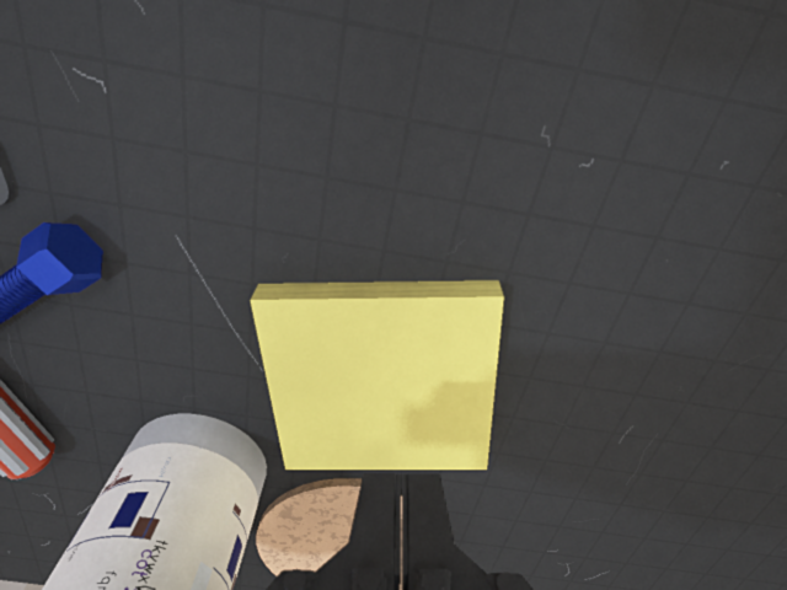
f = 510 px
Teleop check: in the wrist view, should I jog up or down to line up with the tile, and how far? Approximately 0.5 cm up.
How far is the fingertip position from the bolt? 11.7 cm in a straight line.
Which way is point (100,180), left or right of the gripper jaws? Hmm, left.
Is the tool tip left of point (76,22)? Reply YES or NO. NO
In the left-right direction, how far is point (228,503) from the fingers? Estimate: 6.1 cm to the left.
How far ahead along the tool axis is the tile from the TCP? Still 4.6 cm.
